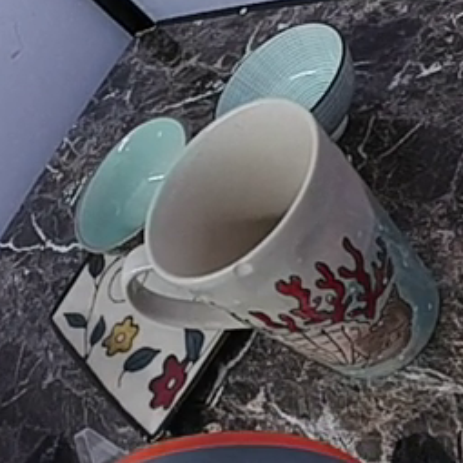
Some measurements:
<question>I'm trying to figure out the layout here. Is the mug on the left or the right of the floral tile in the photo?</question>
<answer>Right</answer>
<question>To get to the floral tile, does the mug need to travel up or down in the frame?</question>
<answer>Down</answer>
